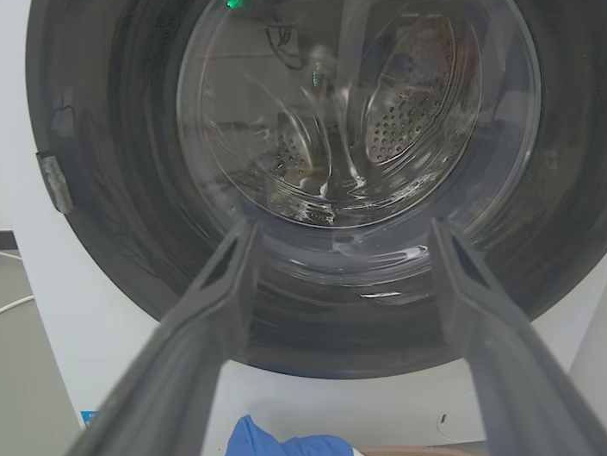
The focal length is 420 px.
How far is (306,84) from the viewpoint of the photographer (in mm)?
381

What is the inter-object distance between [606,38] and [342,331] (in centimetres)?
33.8

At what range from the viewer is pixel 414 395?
536mm

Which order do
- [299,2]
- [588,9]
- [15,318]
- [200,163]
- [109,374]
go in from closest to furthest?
[588,9] < [299,2] < [200,163] < [109,374] < [15,318]

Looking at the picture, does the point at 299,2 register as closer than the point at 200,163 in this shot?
Yes

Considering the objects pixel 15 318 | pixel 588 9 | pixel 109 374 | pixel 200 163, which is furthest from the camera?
pixel 15 318

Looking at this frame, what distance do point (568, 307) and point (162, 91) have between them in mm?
490

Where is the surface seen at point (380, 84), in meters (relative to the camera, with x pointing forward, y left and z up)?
(0.380, -0.071, 0.134)

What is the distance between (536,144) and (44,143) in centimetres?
39.6

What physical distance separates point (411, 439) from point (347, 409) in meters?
0.121

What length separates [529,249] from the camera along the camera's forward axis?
0.378 meters

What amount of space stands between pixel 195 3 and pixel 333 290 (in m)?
0.275

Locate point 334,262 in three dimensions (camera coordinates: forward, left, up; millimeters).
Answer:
(440, -32, -35)

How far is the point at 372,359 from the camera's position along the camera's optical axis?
0.427 m

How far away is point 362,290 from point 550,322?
0.822ft

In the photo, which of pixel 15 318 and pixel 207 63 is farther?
pixel 15 318

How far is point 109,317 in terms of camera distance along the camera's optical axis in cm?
45.7

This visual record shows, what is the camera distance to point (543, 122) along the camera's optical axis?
333 mm

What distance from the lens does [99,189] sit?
0.353 m

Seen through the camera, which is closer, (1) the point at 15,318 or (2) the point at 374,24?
(2) the point at 374,24

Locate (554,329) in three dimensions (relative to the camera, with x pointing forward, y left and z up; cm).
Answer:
(48.9, -30.5, -12.5)

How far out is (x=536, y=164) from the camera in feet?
1.151

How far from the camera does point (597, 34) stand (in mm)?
282
